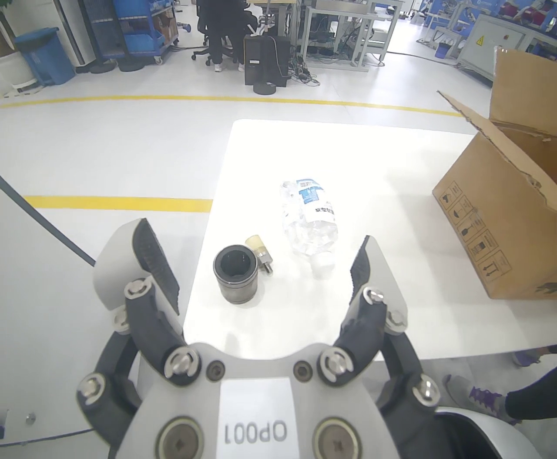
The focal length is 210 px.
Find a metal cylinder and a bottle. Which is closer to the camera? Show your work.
Metal cylinder: at (235, 265), depth ≈ 26.2 cm
Bottle: at (308, 215), depth ≈ 31.2 cm
Comparison: 26.2 < 31.2
Answer: metal cylinder
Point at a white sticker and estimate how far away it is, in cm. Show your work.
Pixel: (256, 410)
Opposite edges: (218, 418), (295, 418)
Size in pixels = 295 − 218 = 77 px
Actual size ≈ 1.9 cm
Distance from the camera = focal length × actual size / size in pixels = 210 × 1.9 / 77 = 5.2 cm
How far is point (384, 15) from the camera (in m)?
2.789
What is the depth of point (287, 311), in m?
0.275
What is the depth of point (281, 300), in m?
0.284
